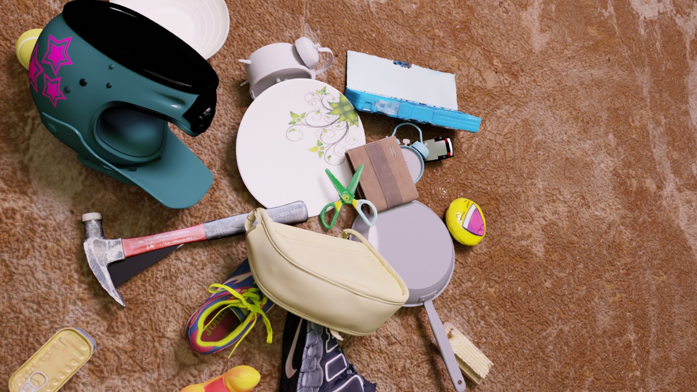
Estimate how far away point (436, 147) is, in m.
0.926
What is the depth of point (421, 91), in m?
0.910
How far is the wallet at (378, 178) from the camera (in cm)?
86.1
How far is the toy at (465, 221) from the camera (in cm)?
93.9
